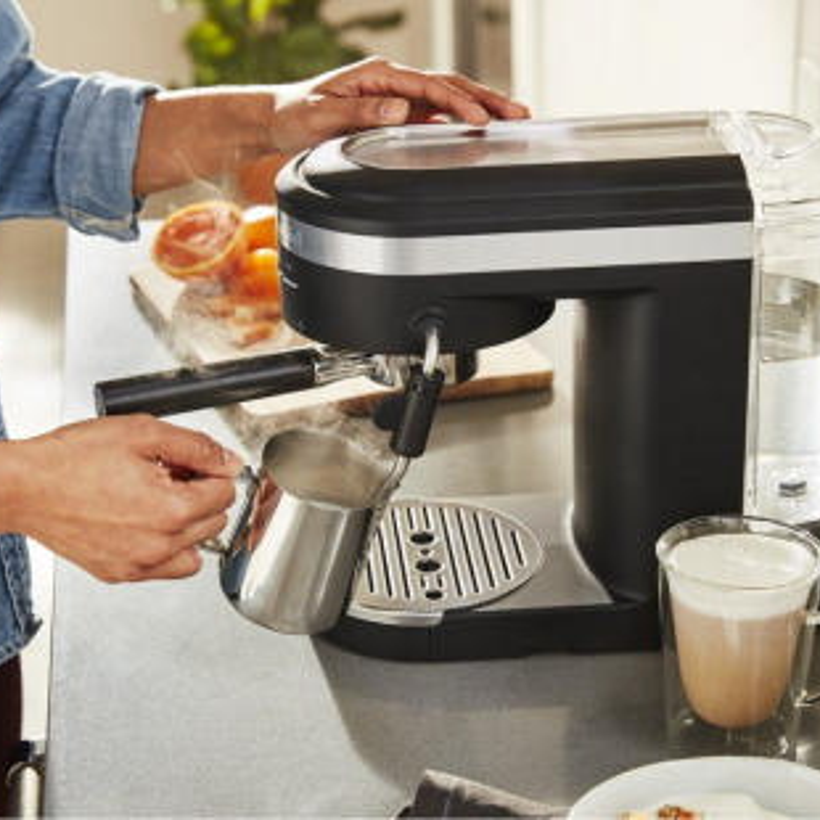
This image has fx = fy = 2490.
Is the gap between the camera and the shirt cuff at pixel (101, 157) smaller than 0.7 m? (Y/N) N.
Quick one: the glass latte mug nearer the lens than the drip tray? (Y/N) Y.
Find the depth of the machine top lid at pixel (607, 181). 1.154 m or so.
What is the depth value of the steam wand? It's roughly 1.126 m from the lens.
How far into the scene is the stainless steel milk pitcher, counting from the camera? 1.143 m from the camera.
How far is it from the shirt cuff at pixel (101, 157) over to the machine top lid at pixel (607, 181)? Looks like 0.421 m.
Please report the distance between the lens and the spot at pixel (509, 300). The camera is 1.173 m from the spot at pixel (509, 300).
